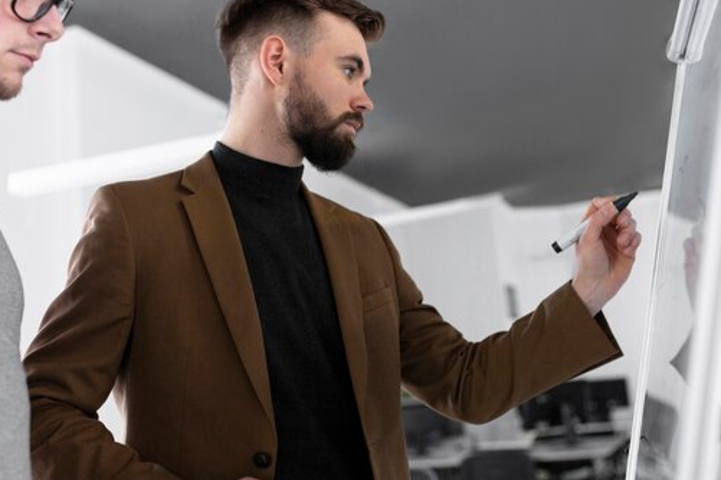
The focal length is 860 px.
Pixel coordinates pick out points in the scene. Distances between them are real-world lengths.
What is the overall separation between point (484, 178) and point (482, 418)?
22.3 feet

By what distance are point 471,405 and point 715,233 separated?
0.72 m

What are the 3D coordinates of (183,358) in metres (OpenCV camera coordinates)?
(-0.24, 0.16, 1.14)

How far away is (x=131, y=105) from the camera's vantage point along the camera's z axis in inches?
181

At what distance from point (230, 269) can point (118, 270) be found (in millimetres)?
156

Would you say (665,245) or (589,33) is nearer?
(665,245)

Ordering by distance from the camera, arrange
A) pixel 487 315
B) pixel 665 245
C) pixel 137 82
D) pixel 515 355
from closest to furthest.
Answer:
pixel 665 245 → pixel 515 355 → pixel 137 82 → pixel 487 315

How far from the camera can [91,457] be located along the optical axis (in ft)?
3.21

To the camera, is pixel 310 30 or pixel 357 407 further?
pixel 310 30

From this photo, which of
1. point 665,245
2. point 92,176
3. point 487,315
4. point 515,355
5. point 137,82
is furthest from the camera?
point 487,315

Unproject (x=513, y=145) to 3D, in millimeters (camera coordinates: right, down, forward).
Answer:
(1234, -763, 7008)

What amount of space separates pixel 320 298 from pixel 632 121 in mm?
5775

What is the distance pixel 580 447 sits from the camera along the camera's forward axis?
607 cm

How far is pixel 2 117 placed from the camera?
150 inches

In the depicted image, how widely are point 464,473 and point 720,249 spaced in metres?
4.96

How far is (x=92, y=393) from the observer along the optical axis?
3.48 feet

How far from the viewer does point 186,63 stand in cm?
467

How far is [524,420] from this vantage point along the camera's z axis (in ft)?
24.5

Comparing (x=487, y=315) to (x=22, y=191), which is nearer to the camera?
(x=22, y=191)

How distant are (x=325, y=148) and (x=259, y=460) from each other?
50 cm

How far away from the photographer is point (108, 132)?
14.5 feet

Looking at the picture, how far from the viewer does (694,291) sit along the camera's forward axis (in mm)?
771

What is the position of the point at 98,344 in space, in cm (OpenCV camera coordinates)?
(-33, 13, 109)
